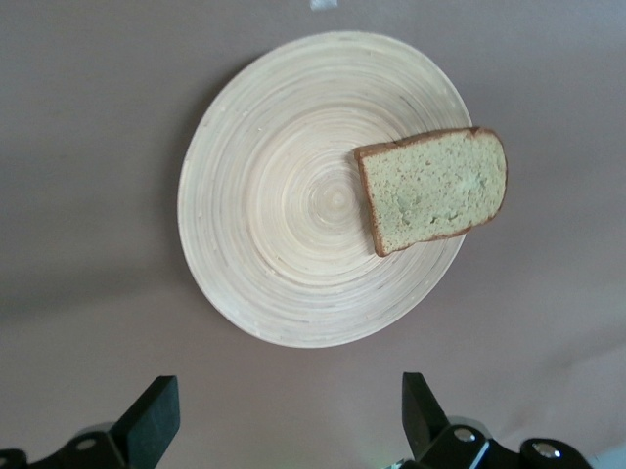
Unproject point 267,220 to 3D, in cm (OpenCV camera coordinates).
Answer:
(-4.7, -1.8, 36.4)

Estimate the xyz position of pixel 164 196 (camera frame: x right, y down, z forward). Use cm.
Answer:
(-13.4, -3.7, 33.3)

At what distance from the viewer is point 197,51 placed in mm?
301

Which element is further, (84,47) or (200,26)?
(200,26)

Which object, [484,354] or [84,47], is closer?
[84,47]

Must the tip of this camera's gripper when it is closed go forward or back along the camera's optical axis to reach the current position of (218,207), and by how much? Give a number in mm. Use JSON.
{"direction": "forward", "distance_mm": 167}

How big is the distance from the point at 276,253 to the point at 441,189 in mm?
177

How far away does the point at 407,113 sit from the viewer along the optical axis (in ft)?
1.200

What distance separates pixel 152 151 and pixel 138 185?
0.102ft

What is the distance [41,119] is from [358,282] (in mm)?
321

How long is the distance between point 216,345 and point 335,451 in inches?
10.43

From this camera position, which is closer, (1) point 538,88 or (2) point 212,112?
(2) point 212,112

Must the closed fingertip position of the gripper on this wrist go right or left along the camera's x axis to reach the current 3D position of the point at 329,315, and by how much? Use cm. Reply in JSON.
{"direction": "right", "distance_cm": 2.4}

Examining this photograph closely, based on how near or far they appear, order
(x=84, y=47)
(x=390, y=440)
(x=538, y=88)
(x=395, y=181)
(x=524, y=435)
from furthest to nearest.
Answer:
(x=524, y=435), (x=390, y=440), (x=538, y=88), (x=395, y=181), (x=84, y=47)

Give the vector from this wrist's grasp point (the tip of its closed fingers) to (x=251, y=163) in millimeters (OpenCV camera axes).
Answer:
(-46, -129, 171)

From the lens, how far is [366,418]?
0.533 meters

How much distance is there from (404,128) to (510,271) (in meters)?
0.281

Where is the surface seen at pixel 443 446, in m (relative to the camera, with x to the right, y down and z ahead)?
(0.034, 0.055, 0.100)

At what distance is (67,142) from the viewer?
292 millimetres

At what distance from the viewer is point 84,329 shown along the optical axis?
349 mm

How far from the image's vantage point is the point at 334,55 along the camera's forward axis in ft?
1.035

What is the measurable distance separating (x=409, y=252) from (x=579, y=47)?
30.1cm

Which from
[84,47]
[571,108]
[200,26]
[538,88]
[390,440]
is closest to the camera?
[84,47]

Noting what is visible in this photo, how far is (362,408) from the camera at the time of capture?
52.2 centimetres

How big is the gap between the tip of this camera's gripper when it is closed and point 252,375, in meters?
0.297

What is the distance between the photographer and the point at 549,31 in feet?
1.322

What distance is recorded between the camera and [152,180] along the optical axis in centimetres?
32.5
